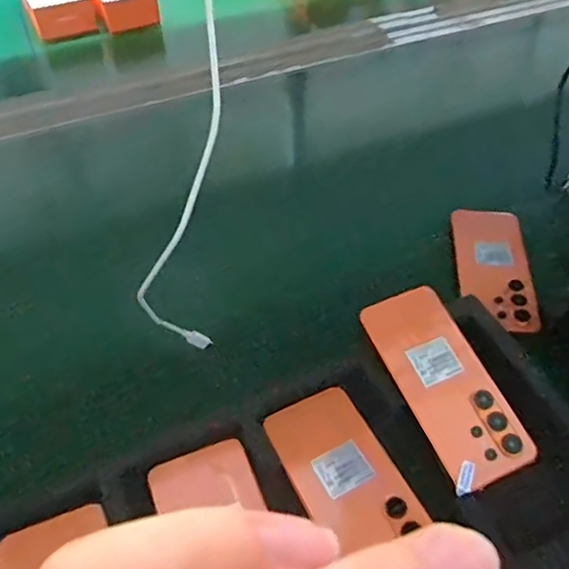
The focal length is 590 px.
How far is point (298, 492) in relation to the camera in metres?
0.446

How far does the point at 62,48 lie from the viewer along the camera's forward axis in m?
1.029

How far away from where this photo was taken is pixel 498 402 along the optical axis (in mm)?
481

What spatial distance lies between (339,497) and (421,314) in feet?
0.574

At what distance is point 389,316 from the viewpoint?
51.7 centimetres

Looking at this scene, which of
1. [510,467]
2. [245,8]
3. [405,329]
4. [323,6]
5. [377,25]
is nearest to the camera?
[510,467]

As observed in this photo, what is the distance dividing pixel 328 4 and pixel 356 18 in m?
0.061

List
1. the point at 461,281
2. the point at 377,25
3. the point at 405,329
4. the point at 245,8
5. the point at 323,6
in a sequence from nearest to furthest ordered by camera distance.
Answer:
the point at 405,329 → the point at 461,281 → the point at 377,25 → the point at 323,6 → the point at 245,8

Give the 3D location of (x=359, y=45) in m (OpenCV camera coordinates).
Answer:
(0.127, -0.405, 0.999)

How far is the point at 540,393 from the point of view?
531mm

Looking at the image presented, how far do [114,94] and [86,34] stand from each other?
0.107 metres

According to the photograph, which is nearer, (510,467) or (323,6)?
(510,467)

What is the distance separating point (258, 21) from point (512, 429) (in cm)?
134.9

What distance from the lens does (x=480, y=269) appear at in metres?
0.631

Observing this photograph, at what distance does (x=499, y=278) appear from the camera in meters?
0.621

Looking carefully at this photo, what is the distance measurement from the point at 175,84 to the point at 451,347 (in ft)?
2.659

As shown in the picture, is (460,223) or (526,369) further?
(460,223)

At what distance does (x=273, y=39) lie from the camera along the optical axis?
1540 millimetres

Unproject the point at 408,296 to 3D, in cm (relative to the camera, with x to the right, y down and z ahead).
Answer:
(11.1, 1.0, 52.7)

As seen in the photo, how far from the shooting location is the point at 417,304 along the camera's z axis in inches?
20.68

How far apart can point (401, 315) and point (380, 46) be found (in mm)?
641

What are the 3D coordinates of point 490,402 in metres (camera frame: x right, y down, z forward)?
(0.168, 0.096, 0.480)
